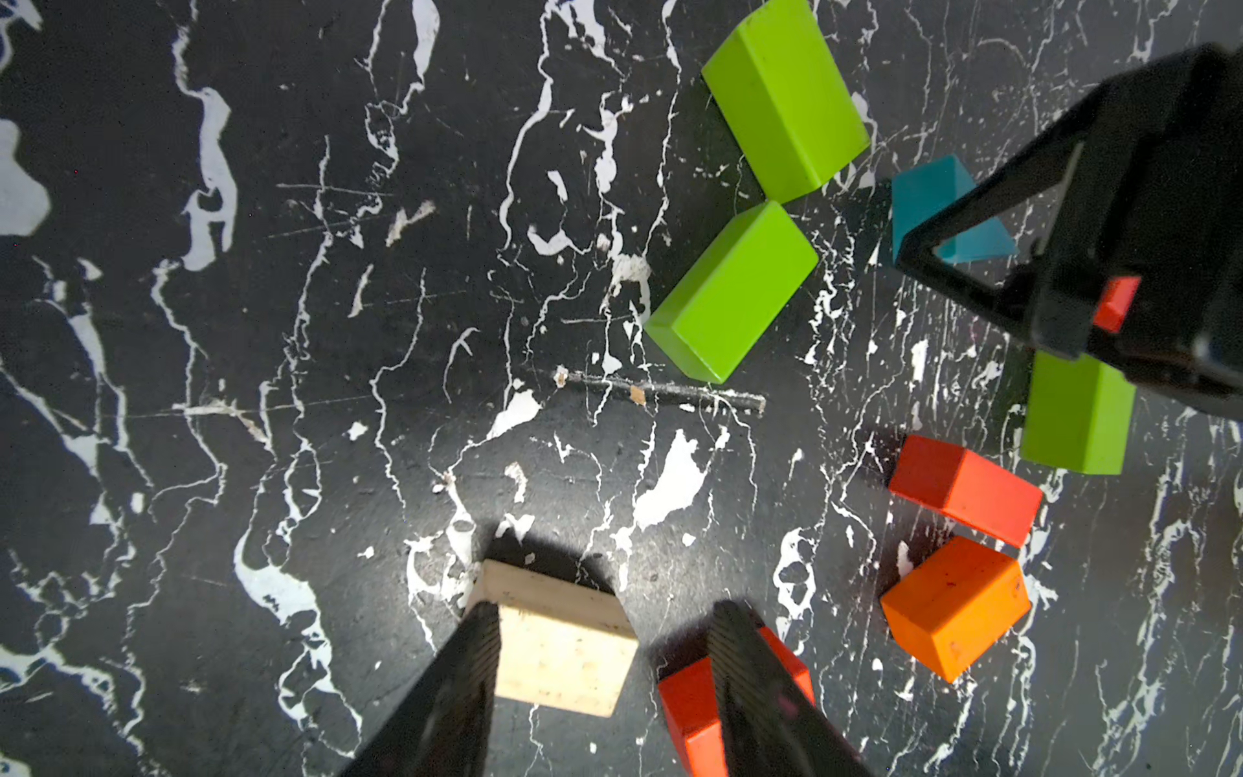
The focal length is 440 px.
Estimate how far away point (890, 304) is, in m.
0.210
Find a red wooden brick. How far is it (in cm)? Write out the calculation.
Position in the image: (947, 478)
Edge pixels: (953, 519), (981, 456)
Size in the image = √((981 - 953)² + (519 - 456)²) = 69 px
Real size ≈ 2.9 cm
Distance from the camera = focal length · real size / size in the image = 440 · 2.9 / 69 = 18.5 cm
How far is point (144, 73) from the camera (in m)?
0.128
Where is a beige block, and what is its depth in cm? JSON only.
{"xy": [567, 635], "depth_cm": 15.0}
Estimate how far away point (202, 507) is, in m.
0.142
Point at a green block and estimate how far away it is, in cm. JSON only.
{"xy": [770, 74], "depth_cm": 15.2}
